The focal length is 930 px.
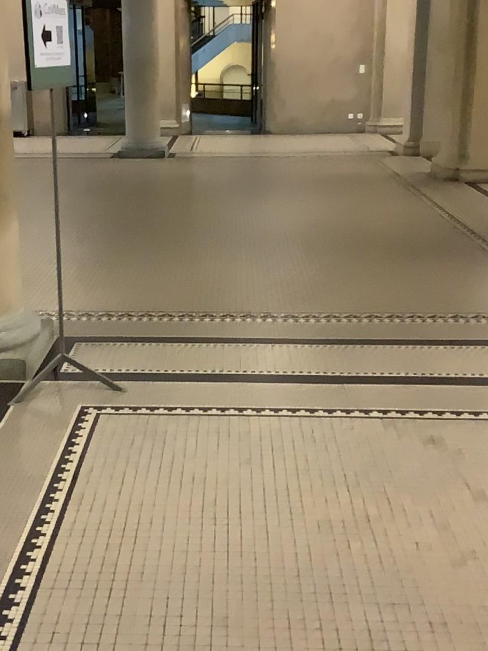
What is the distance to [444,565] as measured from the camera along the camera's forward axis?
297 centimetres

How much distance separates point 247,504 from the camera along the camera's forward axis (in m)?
3.34

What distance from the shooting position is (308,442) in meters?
3.85

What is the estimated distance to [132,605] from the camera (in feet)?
8.99

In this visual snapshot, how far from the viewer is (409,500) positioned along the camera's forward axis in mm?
3385

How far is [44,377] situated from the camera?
4.43m

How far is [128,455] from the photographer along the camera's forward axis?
3.69m

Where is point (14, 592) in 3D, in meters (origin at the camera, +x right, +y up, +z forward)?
(-0.69, -0.79, 2.79)

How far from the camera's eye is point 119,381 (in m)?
4.40

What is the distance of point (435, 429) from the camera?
398 cm
